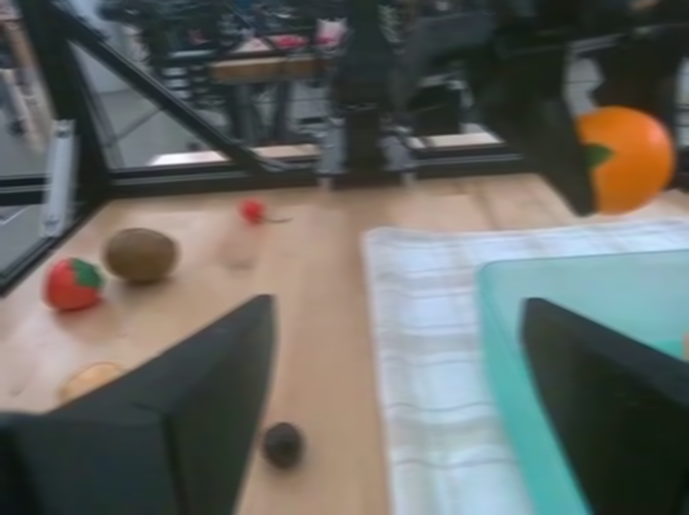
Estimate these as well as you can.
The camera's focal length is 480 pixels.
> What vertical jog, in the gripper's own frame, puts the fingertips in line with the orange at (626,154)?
up by 1.9 centimeters
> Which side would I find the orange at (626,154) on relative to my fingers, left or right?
right
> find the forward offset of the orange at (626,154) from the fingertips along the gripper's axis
12.0 centimeters
